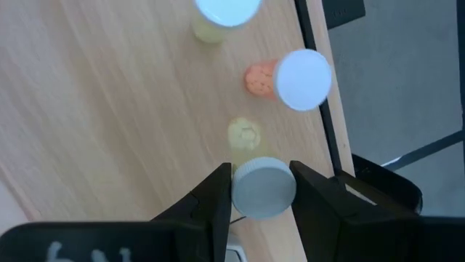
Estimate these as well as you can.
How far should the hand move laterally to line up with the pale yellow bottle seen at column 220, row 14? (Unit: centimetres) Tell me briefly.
Roughly 1.6 centimeters to the left.
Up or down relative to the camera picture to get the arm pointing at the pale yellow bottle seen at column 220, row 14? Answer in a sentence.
That's a move up.
